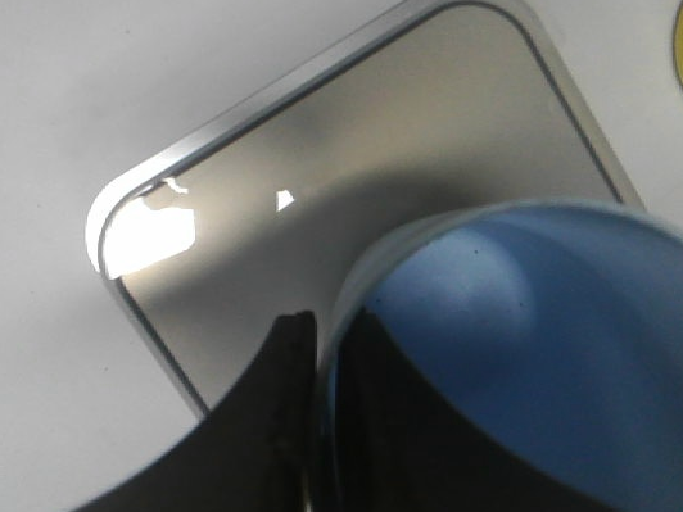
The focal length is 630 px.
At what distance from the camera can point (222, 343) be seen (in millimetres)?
173

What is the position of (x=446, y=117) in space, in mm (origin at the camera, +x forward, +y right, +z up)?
(171, 29, 38)

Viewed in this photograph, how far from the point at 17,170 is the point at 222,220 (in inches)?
2.91

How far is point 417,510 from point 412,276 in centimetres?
13.1

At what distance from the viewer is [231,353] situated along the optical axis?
0.174 m

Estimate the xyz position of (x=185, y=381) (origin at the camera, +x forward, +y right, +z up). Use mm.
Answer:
(173, -42, -34)

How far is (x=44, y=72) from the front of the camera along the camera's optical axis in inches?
7.39

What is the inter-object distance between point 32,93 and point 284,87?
8.0cm

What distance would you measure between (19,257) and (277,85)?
97 millimetres

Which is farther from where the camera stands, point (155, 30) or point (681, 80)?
point (681, 80)

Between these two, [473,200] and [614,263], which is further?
[473,200]

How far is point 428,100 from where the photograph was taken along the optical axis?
170 millimetres

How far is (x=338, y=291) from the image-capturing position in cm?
17.5

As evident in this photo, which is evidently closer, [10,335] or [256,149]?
[256,149]

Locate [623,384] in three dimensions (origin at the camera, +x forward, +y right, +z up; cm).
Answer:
(15.1, 6.5, -3.0)

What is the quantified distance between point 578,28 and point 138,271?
0.541 feet

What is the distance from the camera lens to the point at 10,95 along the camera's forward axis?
0.187 meters

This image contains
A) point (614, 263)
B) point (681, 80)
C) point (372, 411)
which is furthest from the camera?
point (681, 80)

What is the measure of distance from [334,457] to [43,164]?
0.140 meters

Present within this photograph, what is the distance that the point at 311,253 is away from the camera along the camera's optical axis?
17.1 cm

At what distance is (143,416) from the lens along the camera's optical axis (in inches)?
8.20

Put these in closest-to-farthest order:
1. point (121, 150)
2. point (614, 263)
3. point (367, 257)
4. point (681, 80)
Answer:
point (614, 263), point (367, 257), point (121, 150), point (681, 80)

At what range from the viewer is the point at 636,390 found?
0.148 m
